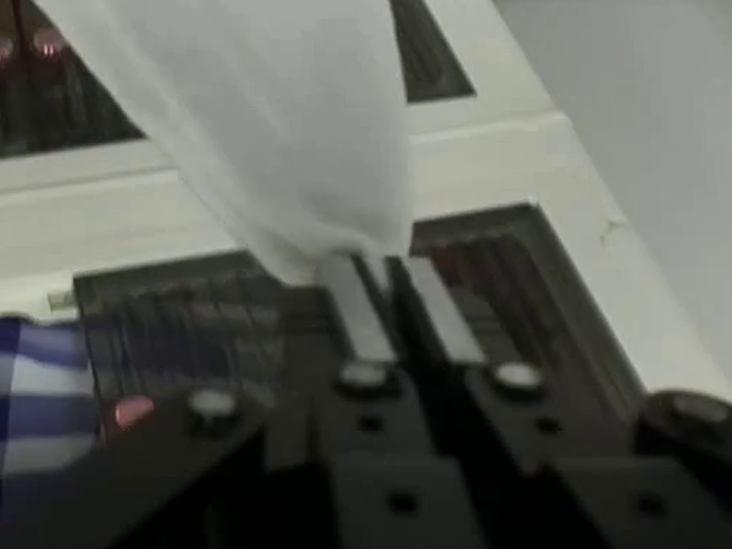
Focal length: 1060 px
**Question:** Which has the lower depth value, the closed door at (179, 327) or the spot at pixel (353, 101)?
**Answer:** The spot at pixel (353, 101).

